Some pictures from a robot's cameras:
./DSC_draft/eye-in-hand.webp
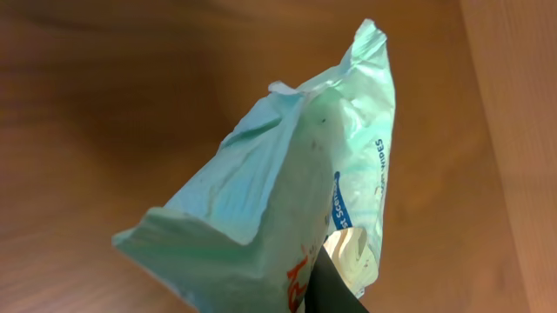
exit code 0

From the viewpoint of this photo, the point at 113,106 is 17.7 cm away.
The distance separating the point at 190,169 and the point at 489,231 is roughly 48.3 cm.
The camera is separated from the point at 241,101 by 22.4 cm.
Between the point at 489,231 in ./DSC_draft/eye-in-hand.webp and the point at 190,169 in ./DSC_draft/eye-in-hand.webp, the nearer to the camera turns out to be the point at 190,169 in ./DSC_draft/eye-in-hand.webp.
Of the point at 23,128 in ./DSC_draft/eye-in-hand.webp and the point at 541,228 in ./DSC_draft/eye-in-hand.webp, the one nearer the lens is the point at 23,128 in ./DSC_draft/eye-in-hand.webp.
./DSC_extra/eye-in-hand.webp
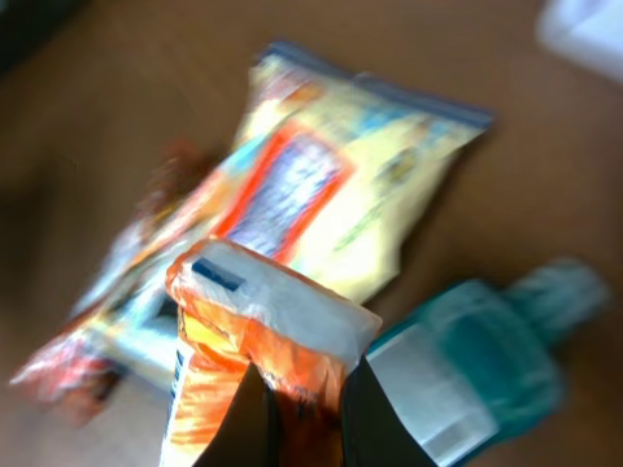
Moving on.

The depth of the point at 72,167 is 31.1 cm.
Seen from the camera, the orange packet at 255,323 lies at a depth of 8.4 cm.
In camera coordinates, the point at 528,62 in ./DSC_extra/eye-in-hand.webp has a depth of 28.2 cm.
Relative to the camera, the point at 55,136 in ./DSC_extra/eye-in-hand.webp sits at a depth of 32.3 cm.
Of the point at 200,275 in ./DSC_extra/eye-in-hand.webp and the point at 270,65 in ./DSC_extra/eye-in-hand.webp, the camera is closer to the point at 200,275 in ./DSC_extra/eye-in-hand.webp.
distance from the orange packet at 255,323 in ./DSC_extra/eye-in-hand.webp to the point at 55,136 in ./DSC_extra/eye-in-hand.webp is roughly 32.1 cm
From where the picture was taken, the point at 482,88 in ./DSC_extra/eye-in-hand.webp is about 28.1 cm away.
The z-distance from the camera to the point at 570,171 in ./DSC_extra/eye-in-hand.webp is 25.4 cm.
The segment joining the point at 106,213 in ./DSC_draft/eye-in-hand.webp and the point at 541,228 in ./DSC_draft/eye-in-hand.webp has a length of 61.6 cm.
